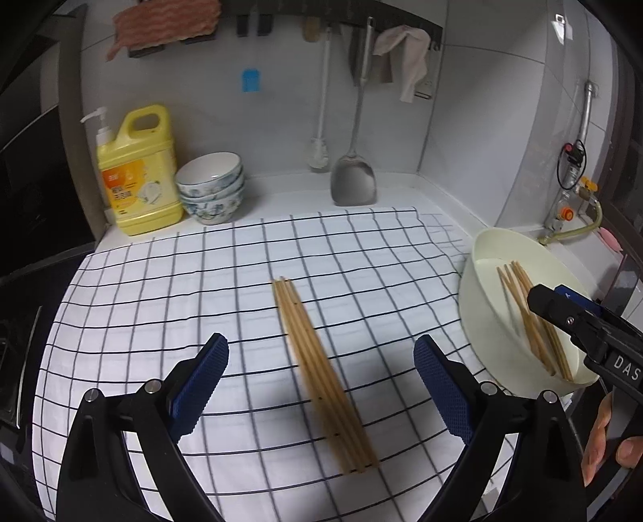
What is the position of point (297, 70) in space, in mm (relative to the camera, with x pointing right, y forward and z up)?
(-44, 334, 354)

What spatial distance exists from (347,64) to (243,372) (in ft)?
1.693

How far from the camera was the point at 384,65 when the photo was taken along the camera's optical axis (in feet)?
1.104

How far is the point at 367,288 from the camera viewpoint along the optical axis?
0.314 meters

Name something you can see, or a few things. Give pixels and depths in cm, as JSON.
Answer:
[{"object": "yellow detergent bottle", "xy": [139, 173], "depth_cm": 28.9}, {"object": "metal spatula", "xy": [354, 181], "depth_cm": 42.8}, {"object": "checked cloth", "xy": [201, 289], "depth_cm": 28.7}]

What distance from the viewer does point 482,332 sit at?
223 millimetres

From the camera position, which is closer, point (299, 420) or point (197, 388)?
point (197, 388)

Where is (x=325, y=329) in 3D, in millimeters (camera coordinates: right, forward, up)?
(4, 266, -66)

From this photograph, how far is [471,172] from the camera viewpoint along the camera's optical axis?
41.8cm

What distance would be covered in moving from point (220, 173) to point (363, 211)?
9.89 inches

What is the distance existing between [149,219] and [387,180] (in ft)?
1.701

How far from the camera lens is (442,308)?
29.8cm

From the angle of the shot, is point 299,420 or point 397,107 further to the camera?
point 397,107

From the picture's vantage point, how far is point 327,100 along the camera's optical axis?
0.389 meters

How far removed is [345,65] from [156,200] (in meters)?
0.416

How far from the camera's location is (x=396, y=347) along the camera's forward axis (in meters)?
0.254

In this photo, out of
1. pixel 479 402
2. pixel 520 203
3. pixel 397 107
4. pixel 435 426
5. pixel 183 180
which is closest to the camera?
pixel 479 402

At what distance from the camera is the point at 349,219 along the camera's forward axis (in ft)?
1.330
